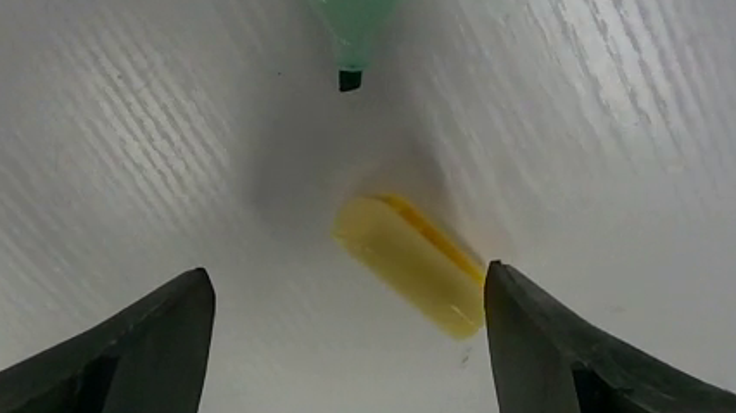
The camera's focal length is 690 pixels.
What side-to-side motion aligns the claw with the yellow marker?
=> 9 millimeters to the right
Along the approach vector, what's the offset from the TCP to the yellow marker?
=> Approx. 14 millimeters
